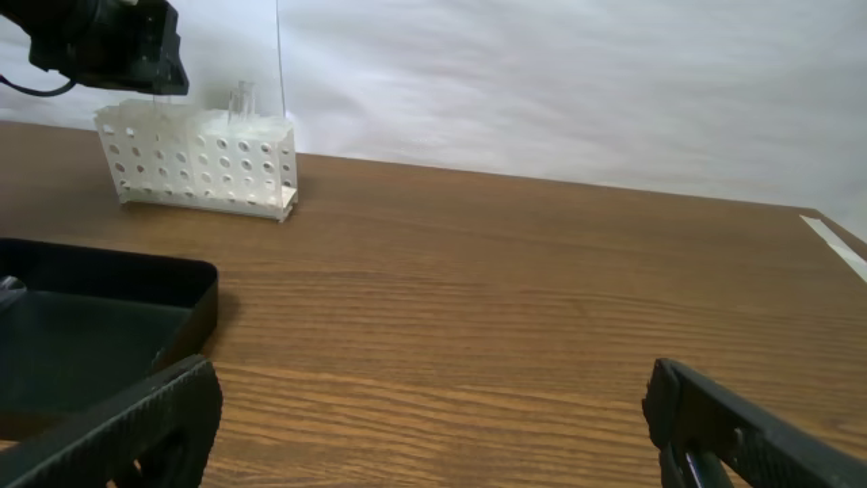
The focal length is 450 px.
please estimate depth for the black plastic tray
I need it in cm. 32.4
